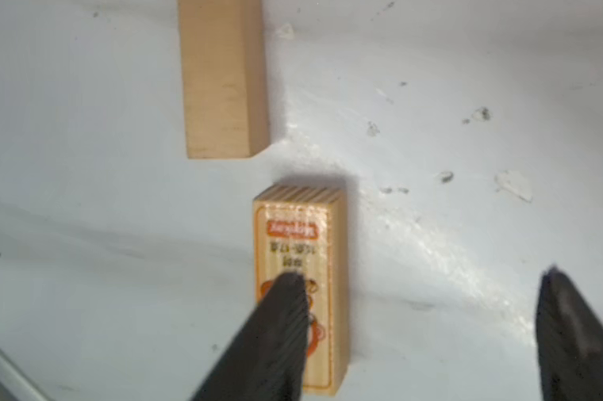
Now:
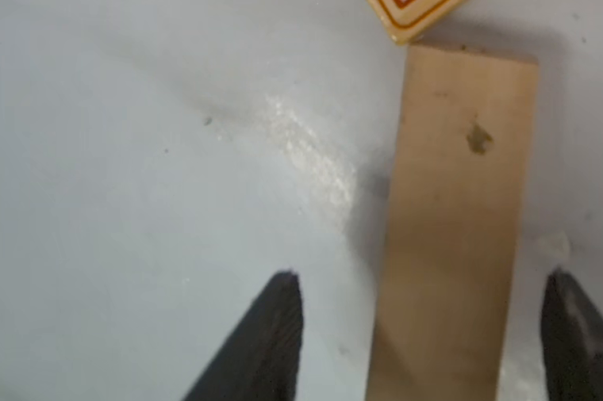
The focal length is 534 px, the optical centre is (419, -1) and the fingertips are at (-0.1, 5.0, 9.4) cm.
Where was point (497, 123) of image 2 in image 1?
out of view
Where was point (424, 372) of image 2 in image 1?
[209, 103]
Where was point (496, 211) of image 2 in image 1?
[231, 6]
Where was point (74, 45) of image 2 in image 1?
out of view
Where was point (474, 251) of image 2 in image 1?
[224, 31]
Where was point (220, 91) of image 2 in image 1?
out of view
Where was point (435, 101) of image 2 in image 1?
out of view
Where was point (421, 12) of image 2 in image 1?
out of view
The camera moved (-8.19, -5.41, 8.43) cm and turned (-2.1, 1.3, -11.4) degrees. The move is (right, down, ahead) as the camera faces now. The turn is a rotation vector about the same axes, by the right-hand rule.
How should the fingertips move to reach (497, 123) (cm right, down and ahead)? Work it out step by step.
Same point in image 1: out of view, so can't triangulate
Depth ≈ 9.8 cm
Right of the camera ≈ 1.4 cm
Down from the camera ≈ 2.1 cm
From the fingertips = (right, down, depth) - fingertips = (1.4, 2.1, 9.8) - (-0.1, 5.0, 9.4) = (1.5, -2.9, 0.4) cm
Between the fingers? no
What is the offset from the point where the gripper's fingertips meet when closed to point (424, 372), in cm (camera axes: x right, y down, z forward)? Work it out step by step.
Same point in image 1: (209, 103)
Lens distortion: small
Corrected for the turn = (209, 103) rotated by (2.1, -1.3, 11.4) degrees = (181, 39)
Parallax in y = 39 - 372 = -333 px
Pixels from centre = 39 - (-1) = 40 px
Depth = (focal length * move down - pixels from centre * move ahead) / parallax = (534 * (-5.41) - 40 * 8.43) / (-333) = (-2888.94 - 337.2) / (-333) = -3226.14 / (-333) = 9.7 cm
Right of the camera ≈ 0.1 cm
Down from the camera ≈ 6.4 cm
From the fingertips = (right, down, depth) - fingertips = (0.1, 6.4, 9.7) - (-0.1, 5.0, 9.4) = (0.2, 1.4, 0.3) cm
Between the fingers? maybe
